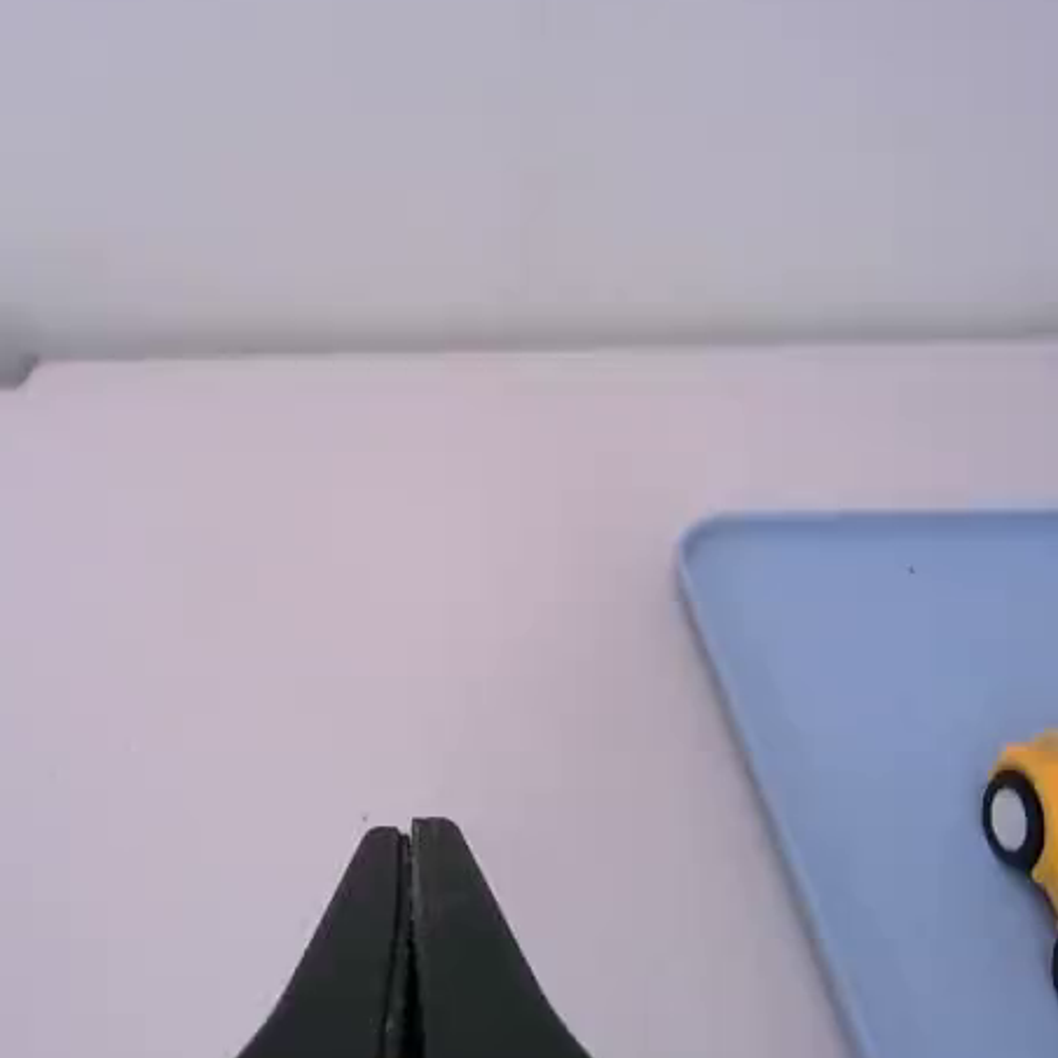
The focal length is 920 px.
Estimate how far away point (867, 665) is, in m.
0.341
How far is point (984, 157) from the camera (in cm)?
52.4
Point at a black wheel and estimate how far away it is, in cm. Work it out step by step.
Location: (1012, 820)
Edges: (1013, 771), (1013, 867)
Apparent span = 867 - 771 = 96 px
Real span ≈ 2.8 cm
Depth = focal length · real span / apparent span = 920 · 2.8 / 96 = 26.8 cm
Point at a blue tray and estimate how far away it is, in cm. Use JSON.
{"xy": [883, 649], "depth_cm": 34.8}
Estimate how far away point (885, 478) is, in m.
0.436
